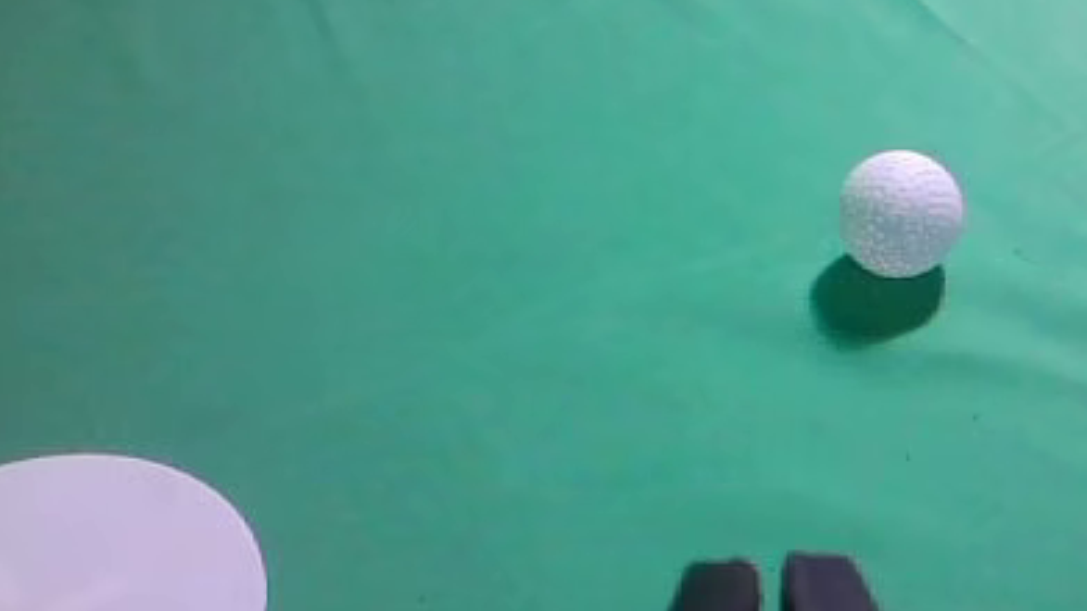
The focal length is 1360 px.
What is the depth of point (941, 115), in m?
0.511
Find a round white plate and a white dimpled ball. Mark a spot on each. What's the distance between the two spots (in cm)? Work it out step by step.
Round white plate: at (62, 606), depth: about 36.5 cm
White dimpled ball: at (902, 198), depth: about 41.6 cm
Gap across the image: about 25.4 cm
Depth gap = 41.6 - 36.5 = 5.1 cm
Total distance = sqrt(gap across the image^2 + depth gap^2) = sqrt(25.4^2 + 5.1^2) = 25.9 cm
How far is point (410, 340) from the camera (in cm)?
44.0
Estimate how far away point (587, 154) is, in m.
0.507
